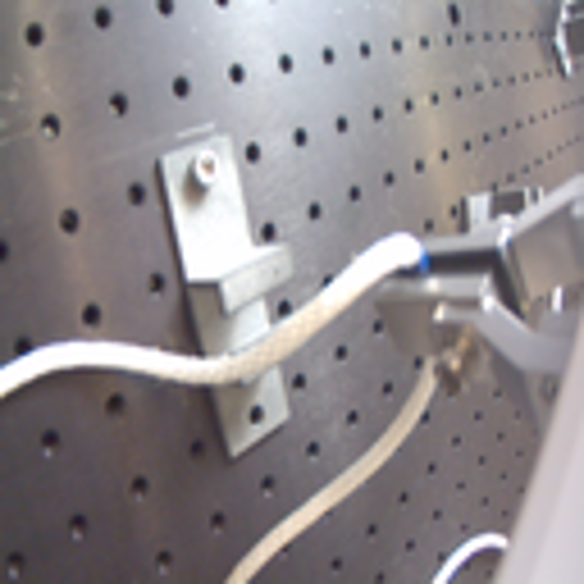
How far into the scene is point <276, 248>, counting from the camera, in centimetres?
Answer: Roughly 16 centimetres from the viewpoint.
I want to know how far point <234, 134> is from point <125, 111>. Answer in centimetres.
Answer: Somewhere around 4 centimetres.
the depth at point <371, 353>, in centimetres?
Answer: Depth: 22 centimetres.
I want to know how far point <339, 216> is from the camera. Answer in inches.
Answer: 8 inches or so.
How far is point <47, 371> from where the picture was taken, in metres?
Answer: Roughly 0.14 metres from the viewpoint.
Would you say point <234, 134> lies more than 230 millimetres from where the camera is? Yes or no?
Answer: no
